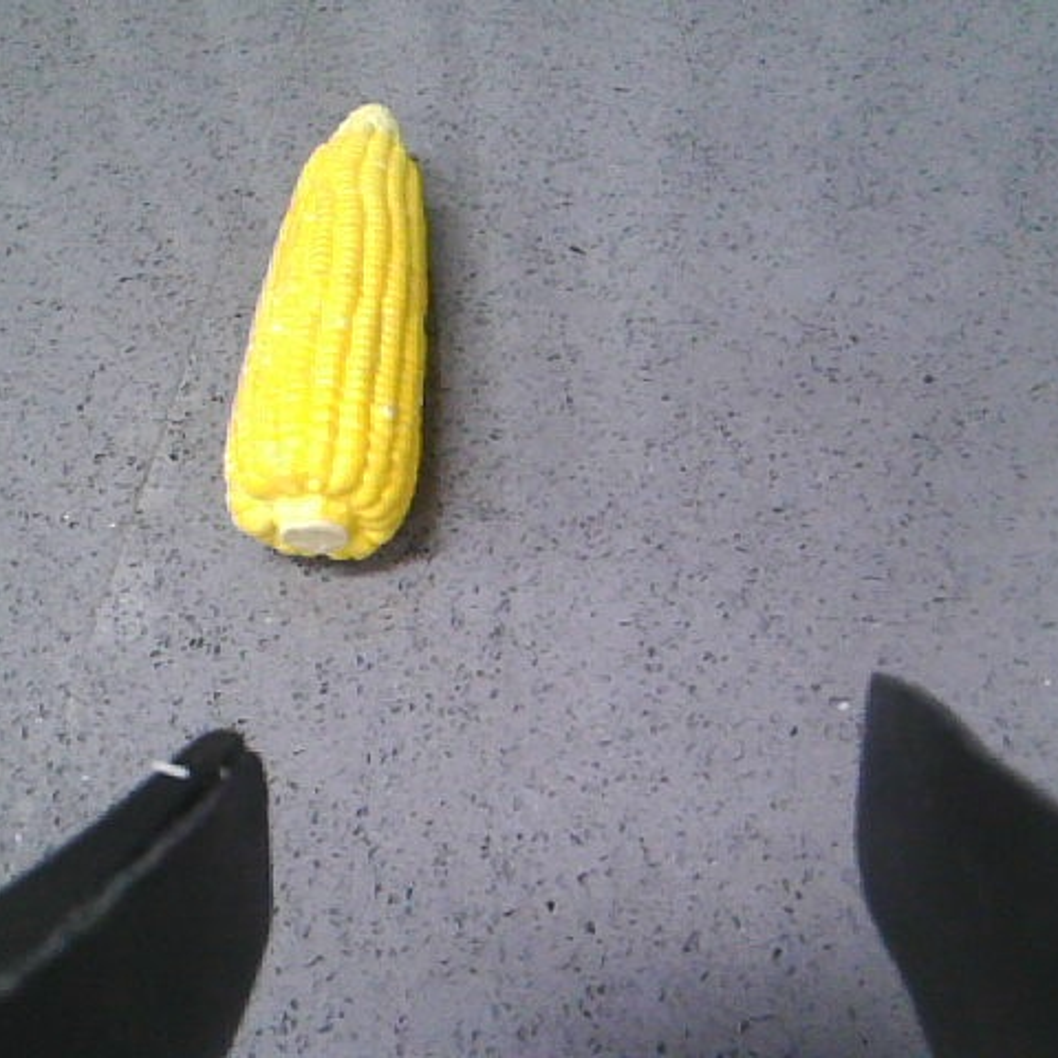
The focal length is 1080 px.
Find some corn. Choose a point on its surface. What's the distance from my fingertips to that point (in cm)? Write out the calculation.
Where the fingertips would meet: at (576, 801), depth ≈ 11.7 cm
Corn: at (327, 408), depth ≈ 28.2 cm
Ahead = object depth - fingertip depth = 28.2 - 11.7 = 16.5 cm
Right of the fingertips ≈ -6.0 cm
Down from the fingertips ≈ -5.6 cm
Straight-line distance = √(ahead² + right² + down²) = √(16.5² + (-6.0)² + (-5.6)²) = 18.4 cm
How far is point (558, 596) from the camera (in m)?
0.300
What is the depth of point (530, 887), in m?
0.254
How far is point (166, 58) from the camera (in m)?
0.454
